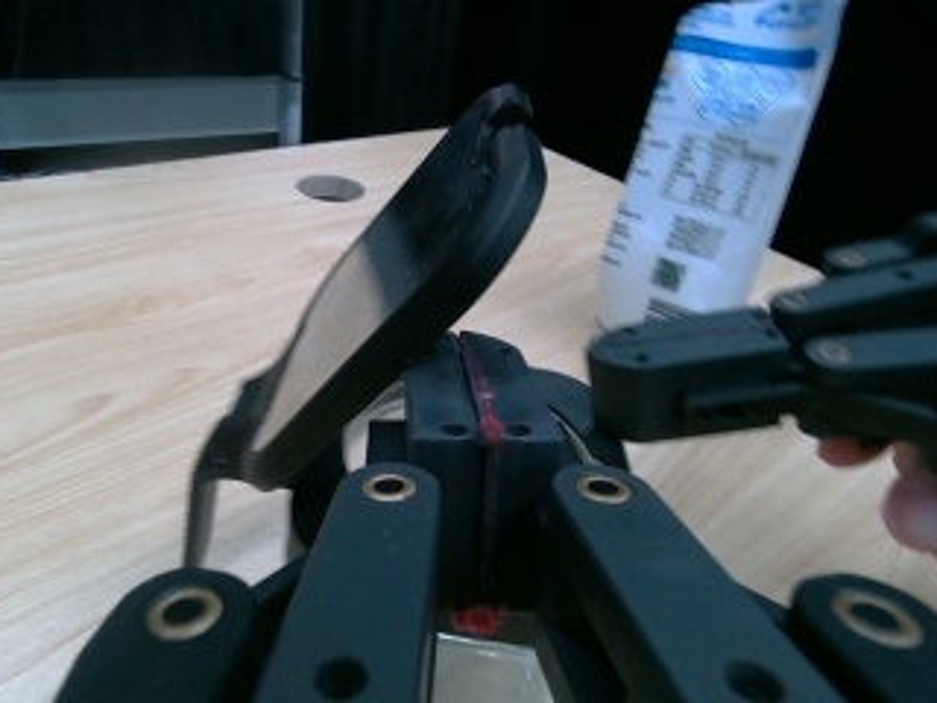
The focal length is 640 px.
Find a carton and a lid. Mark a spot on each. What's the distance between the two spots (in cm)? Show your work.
Carton: pixel (718, 162), depth ≈ 26.4 cm
Lid: pixel (405, 300), depth ≈ 8.2 cm
Gap in the image plane ≈ 15.2 cm
Depth gap = 26.4 − 8.2 = 18.2 cm
Straight-line distance = √(gap in the image plane² + depth gap²) = √(15.2² + 18.2²) = 23.7 cm
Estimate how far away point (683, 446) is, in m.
0.28
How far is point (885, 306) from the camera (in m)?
0.14
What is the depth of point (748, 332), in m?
0.13
